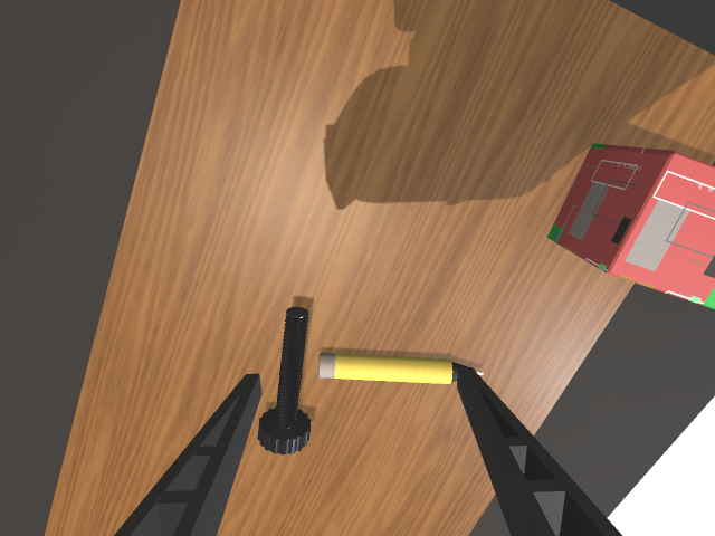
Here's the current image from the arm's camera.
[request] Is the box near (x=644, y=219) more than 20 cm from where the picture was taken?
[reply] No.
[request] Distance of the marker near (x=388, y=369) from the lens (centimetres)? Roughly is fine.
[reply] Roughly 23 cm.
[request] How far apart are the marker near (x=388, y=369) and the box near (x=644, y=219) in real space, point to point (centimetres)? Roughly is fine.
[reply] Roughly 14 cm.
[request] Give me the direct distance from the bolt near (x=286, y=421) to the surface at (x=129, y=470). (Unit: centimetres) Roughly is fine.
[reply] Roughly 12 cm.
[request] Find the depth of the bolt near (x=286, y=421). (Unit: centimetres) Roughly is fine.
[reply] Roughly 24 cm.
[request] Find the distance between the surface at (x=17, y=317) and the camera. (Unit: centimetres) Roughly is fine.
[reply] Roughly 24 cm.
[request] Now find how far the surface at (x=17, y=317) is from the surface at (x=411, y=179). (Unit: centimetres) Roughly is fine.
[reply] Roughly 22 cm.
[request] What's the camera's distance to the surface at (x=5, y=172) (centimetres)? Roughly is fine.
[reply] Roughly 21 cm.
